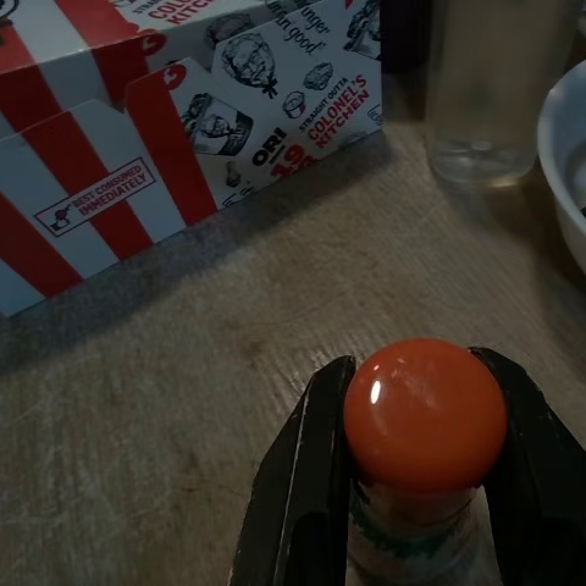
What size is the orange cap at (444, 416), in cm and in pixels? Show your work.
Actual size ≈ 2.5 cm
Endpoints: (344, 416), (506, 416)
Size in pixels = 506 - 344 = 162 px
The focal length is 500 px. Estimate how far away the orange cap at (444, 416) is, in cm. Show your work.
Depth = focal length × actual size / size in pixels = 500 × 2.5 / 162 = 7.7 cm
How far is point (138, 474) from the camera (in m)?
0.183
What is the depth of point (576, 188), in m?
0.227
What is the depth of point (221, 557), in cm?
16.8
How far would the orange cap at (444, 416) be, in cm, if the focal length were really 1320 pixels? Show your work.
Depth = focal length × actual size / size in pixels = 1320 × 2.5 / 162 = 20.4 cm
